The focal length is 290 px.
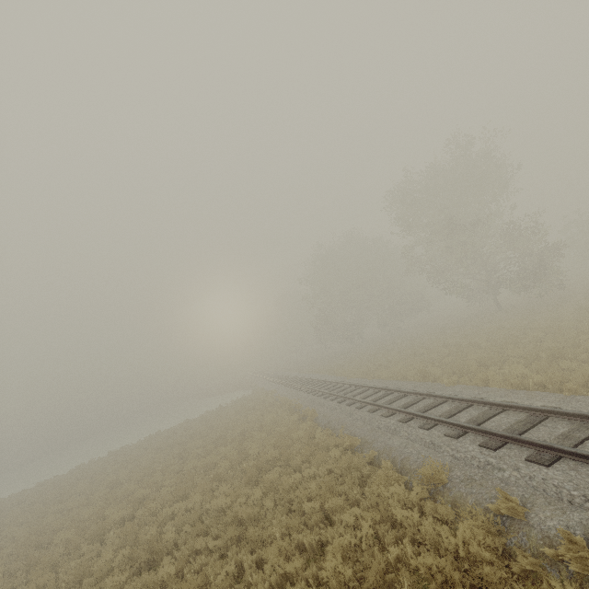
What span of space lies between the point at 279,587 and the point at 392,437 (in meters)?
5.57

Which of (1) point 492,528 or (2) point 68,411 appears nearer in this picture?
(1) point 492,528

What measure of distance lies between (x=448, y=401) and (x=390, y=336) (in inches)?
1309

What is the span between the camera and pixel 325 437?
12.8m

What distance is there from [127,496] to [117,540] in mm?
5710

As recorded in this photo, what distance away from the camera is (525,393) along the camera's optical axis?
387 inches

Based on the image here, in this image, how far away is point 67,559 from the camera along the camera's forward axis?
10.6 meters

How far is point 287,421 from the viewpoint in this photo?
17984mm

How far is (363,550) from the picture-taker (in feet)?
19.3

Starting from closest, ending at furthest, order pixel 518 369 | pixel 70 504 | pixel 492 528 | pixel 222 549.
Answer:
pixel 492 528 → pixel 222 549 → pixel 518 369 → pixel 70 504

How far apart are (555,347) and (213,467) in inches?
651

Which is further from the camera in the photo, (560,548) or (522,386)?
(522,386)

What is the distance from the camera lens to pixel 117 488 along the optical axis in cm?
1759

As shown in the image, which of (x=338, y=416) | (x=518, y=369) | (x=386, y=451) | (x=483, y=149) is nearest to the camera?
(x=386, y=451)

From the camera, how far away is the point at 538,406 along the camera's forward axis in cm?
792

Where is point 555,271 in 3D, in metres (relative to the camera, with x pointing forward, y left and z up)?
(22.91, -20.29, 1.83)

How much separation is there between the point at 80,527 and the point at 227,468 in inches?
266

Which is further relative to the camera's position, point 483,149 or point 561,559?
point 483,149

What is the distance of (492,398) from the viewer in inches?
391

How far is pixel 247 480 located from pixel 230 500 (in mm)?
1425
